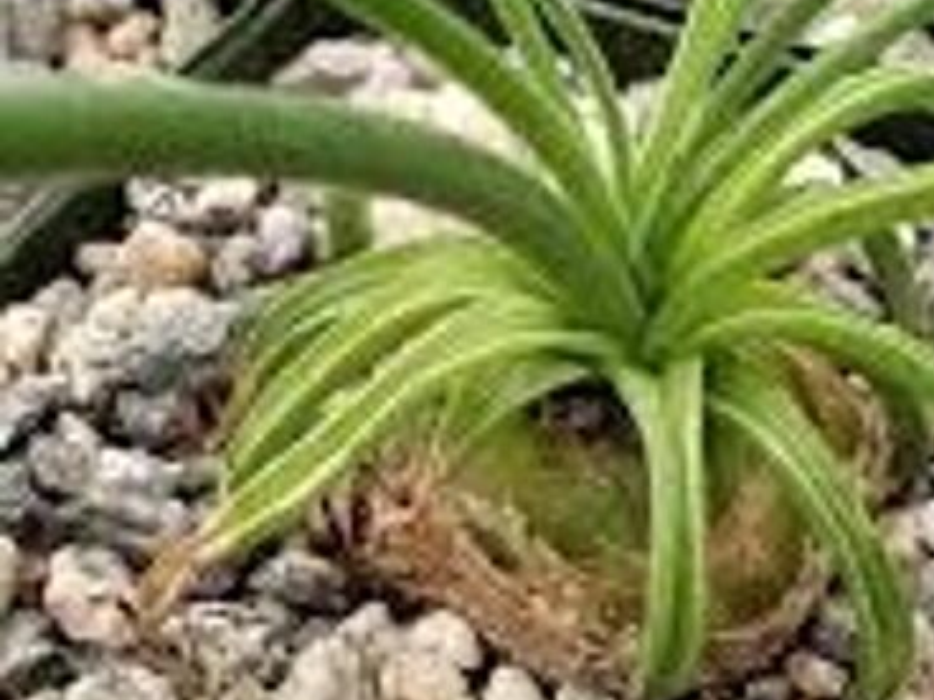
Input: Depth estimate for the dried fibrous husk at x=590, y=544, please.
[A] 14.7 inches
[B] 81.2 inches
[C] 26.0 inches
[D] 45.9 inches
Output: [A]
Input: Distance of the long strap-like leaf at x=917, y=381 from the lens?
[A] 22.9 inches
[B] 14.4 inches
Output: [B]
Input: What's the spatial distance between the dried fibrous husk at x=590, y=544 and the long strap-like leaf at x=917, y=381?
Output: 1.0 inches
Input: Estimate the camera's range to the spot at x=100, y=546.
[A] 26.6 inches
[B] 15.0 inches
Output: [B]
